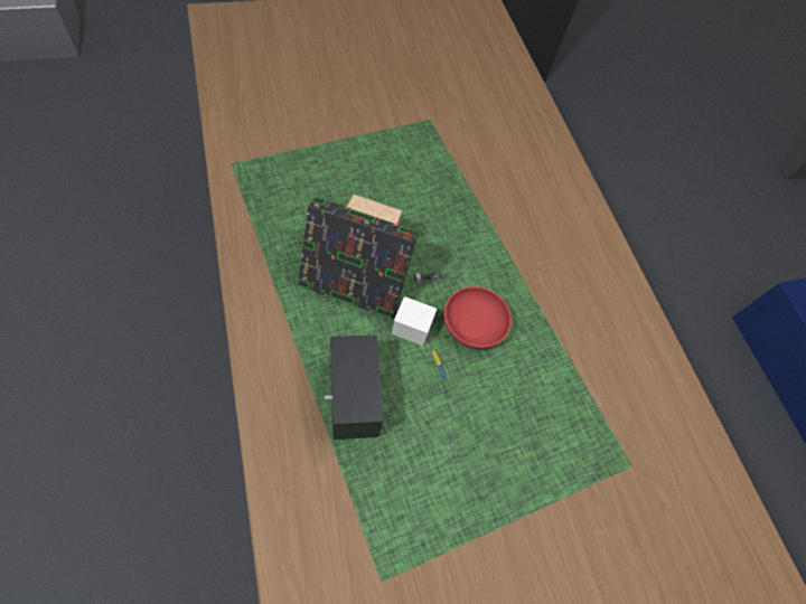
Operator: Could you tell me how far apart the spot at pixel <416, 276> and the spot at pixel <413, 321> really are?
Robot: about 92 millimeters
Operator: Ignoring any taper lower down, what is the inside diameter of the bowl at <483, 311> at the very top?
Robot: about 87 millimeters
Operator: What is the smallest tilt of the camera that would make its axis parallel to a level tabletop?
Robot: about 60°
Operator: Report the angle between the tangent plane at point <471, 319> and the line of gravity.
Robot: about 89°
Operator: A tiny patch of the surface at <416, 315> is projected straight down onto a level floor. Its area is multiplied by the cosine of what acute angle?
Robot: about 0°
